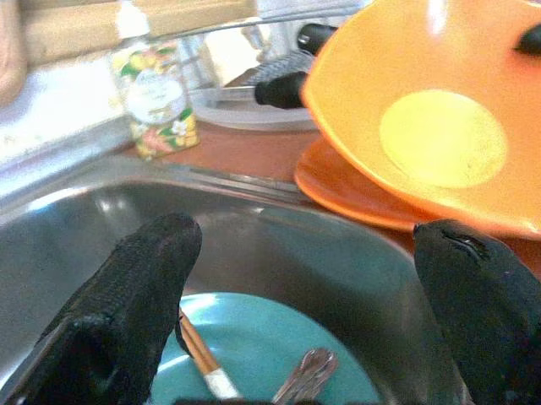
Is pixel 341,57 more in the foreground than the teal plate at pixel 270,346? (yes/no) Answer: Yes
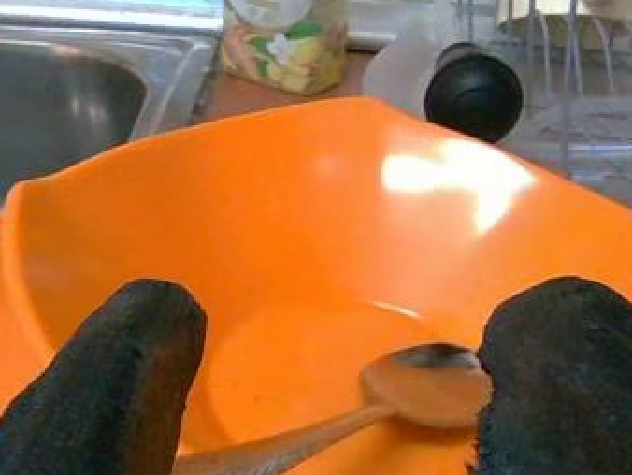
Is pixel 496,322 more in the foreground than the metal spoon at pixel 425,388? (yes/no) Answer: Yes
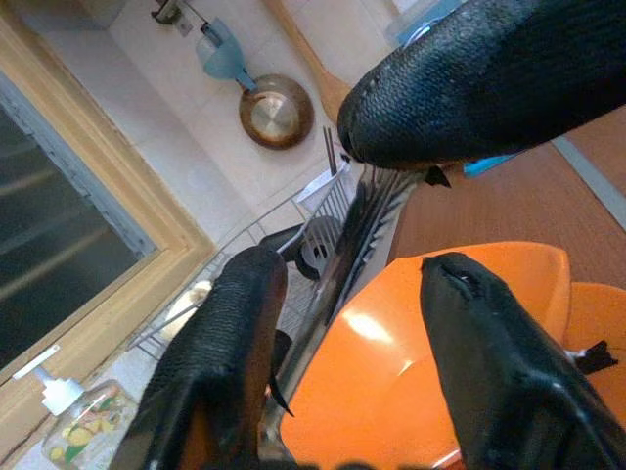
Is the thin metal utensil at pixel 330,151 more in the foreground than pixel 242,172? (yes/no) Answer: Yes
